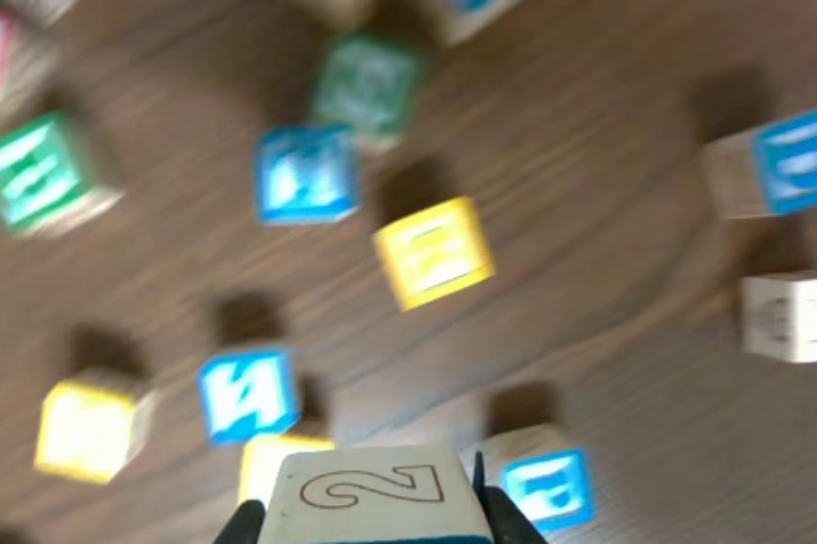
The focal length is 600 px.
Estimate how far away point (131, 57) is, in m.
0.227
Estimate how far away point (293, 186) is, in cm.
20.4
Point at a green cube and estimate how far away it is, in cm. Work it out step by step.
Pixel: (370, 79)
Opposite edges: (354, 133), (381, 41)
Size in pixels = √((381 - 354)² + (133 - 41)²) = 96 px
Actual size ≈ 3.1 cm
Distance = focal length × actual size / size in pixels = 600 × 3.1 / 96 = 19.4 cm
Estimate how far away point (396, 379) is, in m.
0.245
